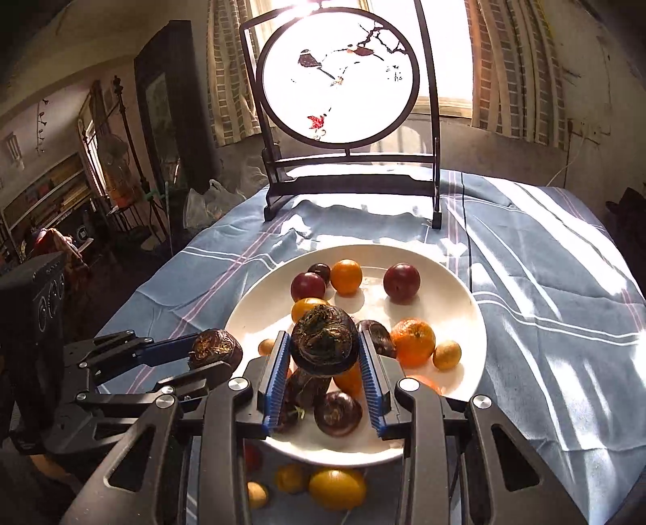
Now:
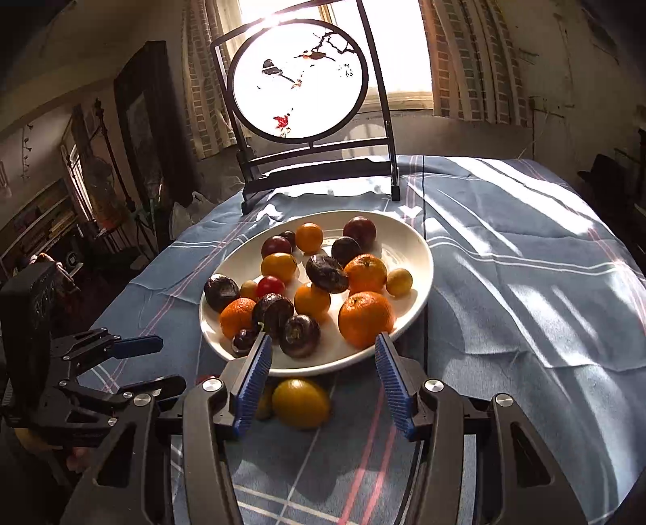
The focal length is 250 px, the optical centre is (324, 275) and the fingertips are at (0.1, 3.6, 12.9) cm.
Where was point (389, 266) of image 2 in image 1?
[437, 333]
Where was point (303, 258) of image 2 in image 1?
[337, 297]
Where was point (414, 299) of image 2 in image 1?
[461, 376]
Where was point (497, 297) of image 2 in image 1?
[535, 373]
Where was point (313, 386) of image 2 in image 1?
[352, 476]
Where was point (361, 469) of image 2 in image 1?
out of view
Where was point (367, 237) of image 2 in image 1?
[410, 288]
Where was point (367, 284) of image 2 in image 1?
[416, 356]
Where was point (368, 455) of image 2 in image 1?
out of view
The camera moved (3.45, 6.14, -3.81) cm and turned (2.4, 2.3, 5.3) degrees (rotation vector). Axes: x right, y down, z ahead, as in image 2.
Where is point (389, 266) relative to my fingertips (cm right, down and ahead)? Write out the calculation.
In image 1: (437, 333)
Lens distortion: small
With the camera's turn undone = (437, 333) rotated by (-2.4, -2.3, -5.3) degrees = (431, 333)
Shift in y = 333 - 266 = 67 px
Pixels from centre = 333 - 275 = 58 px
Depth = (focal length * move down - pixels from centre * move ahead) / shift = (250 * 6.14 - 58 * (-3.81)) / 67 = (1535 - (-220.98)) / 67 = 1755.98 / 67 = 26.2 cm
Right of the camera: about 7.0 cm
Down from the camera: about -0.9 cm
Offset = (right, down, depth) - fingertips = (7.0, -0.9, 26.2) - (0.1, 3.6, 12.9) = (6.9, -4.5, 13.3) cm
Would the fingertips close on that exact spot? no
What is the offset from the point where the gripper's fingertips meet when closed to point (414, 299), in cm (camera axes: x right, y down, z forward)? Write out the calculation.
In image 1: (461, 376)
Lens distortion: too large to triangulate
Estimated depth: about 21.5 cm
Right of the camera: about 8.2 cm
Down from the camera: about 2.2 cm
Offset = (right, down, depth) - fingertips = (8.2, 2.2, 21.5) - (0.1, 3.6, 12.9) = (8.1, -1.4, 8.6) cm
Would the fingertips close on that exact spot? no
